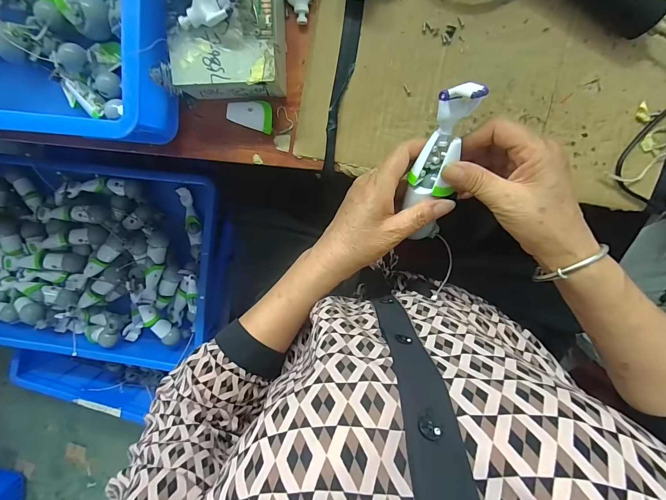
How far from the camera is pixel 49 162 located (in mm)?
610

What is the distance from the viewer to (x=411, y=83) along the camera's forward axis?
322mm

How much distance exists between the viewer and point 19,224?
0.624m

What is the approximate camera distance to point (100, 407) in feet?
2.554

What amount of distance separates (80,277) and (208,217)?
284 millimetres

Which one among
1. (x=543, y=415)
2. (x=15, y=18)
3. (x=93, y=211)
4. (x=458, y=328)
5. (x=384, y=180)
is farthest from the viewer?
(x=93, y=211)

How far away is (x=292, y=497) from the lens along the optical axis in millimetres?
141

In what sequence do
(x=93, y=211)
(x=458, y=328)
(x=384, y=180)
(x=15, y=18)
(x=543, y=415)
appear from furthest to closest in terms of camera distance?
(x=93, y=211) > (x=15, y=18) > (x=384, y=180) > (x=458, y=328) > (x=543, y=415)

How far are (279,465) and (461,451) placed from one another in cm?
8.1

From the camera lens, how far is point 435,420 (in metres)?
0.162

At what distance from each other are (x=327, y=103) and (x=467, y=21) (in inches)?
5.77

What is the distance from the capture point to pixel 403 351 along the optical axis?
213mm

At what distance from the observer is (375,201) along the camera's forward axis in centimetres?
27.3

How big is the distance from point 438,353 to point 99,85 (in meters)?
0.384

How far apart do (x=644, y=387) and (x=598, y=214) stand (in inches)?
9.56

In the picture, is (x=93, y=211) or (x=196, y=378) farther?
(x=93, y=211)

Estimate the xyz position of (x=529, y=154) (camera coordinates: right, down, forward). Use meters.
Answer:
(0.138, -0.068, 0.239)

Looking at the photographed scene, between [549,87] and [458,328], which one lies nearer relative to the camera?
[458,328]

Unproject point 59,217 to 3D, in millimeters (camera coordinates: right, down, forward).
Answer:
(-526, -63, 626)

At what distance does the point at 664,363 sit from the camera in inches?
9.95

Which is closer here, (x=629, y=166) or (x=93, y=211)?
(x=629, y=166)

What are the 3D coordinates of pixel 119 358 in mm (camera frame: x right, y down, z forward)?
(-412, 209, 635)

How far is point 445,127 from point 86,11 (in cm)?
33.4
